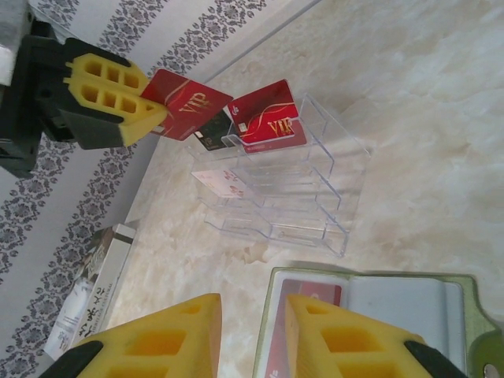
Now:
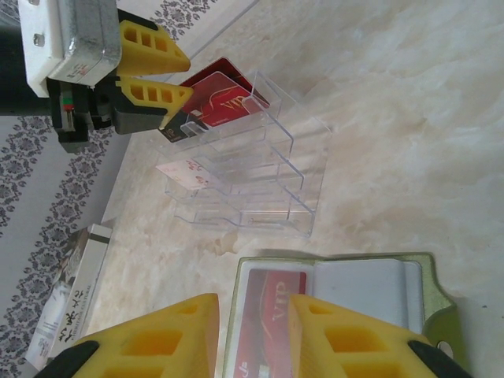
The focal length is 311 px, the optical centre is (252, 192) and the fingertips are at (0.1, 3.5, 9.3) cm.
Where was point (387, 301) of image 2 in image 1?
[427, 320]
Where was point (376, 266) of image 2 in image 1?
[414, 285]
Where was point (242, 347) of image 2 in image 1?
[273, 355]
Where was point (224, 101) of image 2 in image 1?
[273, 120]
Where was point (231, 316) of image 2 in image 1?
[263, 324]
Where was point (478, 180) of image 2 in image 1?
out of view
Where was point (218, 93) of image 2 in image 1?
[268, 111]
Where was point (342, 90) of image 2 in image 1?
[381, 111]
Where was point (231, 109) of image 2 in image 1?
[277, 127]
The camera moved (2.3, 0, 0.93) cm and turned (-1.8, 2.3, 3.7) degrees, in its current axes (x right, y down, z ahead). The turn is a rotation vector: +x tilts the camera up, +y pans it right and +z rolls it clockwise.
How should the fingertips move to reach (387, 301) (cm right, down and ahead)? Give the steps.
In image 1: (427, 320)
Lens distortion: small
Without the rotation = (427, 320) rotated by (1.8, -2.3, -3.7) degrees = (416, 295)
Shift in x = 416 - 387 = 29 px
Pixels from centre = 416 - 252 = 164 px
Depth = (focal length * move right - pixels from centre * move ahead) / shift = (311 * 2.3 - 164 * 0.93) / 29 = (715.3 - 152.52) / 29 = 562.78 / 29 = 19.4 cm
Right of the camera: about 8.6 cm
Down from the camera: about 6.9 cm
From the fingertips = (right, down, depth) - fingertips = (8.6, 6.9, 19.4) - (0.1, 3.5, 9.3) = (8.5, 3.4, 10.1) cm
Between the fingers? no
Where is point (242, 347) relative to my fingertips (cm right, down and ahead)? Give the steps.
In image 1: (273, 355)
Lens distortion: small
Without the rotation = (273, 355) rotated by (1.8, -2.3, -3.7) degrees = (270, 341)
Shift in x = 270 - 242 = 28 px
Pixels from centre = 270 - 252 = 18 px
Depth = (focal length * move right - pixels from centre * move ahead) / shift = (311 * 2.3 - 18 * 0.93) / 28 = (715.3 - 16.74) / 28 = 698.56 / 28 = 24.9 cm
Right of the camera: about -0.8 cm
Down from the camera: about 12.6 cm
From the fingertips = (right, down, depth) - fingertips = (-0.8, 12.6, 24.9) - (0.1, 3.5, 9.3) = (-0.9, 9.1, 15.6) cm
Between the fingers? no
